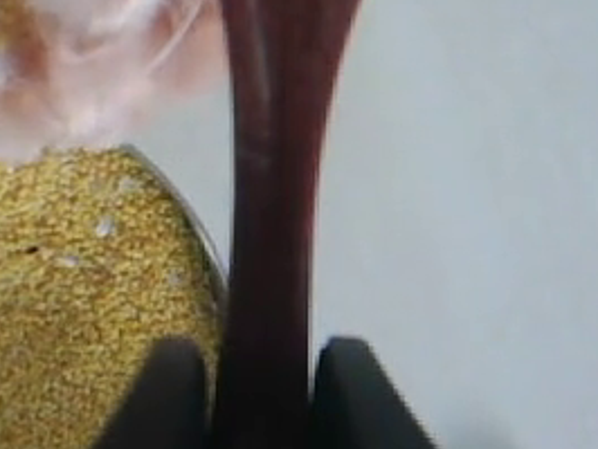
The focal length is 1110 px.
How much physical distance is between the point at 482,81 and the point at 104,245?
0.555 feet

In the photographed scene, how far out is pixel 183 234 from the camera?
24.7 centimetres

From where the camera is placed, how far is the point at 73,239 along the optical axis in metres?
0.24

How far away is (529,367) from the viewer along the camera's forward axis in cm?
40.3

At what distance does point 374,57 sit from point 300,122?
0.25m

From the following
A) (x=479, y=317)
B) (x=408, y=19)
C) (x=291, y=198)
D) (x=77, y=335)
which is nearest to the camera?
(x=291, y=198)

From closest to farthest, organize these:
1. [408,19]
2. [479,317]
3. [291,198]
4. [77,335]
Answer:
1. [291,198]
2. [77,335]
3. [408,19]
4. [479,317]

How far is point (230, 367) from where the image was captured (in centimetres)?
10.4

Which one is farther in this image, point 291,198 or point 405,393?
point 405,393

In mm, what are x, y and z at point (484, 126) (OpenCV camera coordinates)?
(62, -33, 370)

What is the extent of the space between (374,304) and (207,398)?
26.0 cm

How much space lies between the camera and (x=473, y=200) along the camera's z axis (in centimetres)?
37.5

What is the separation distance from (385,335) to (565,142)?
0.312 ft

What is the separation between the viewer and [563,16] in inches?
14.89

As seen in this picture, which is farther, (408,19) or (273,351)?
(408,19)

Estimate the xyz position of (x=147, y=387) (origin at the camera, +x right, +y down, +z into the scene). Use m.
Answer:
(-0.014, 0.015, 0.104)

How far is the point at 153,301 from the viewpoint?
9.82 inches

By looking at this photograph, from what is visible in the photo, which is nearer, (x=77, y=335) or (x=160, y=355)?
(x=160, y=355)

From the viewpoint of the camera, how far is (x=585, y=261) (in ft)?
1.34

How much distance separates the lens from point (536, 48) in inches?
14.75

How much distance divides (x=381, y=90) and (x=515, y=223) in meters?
0.08

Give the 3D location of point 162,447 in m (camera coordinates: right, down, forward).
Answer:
(-0.011, 0.018, 0.093)

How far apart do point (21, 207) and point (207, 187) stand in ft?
0.30
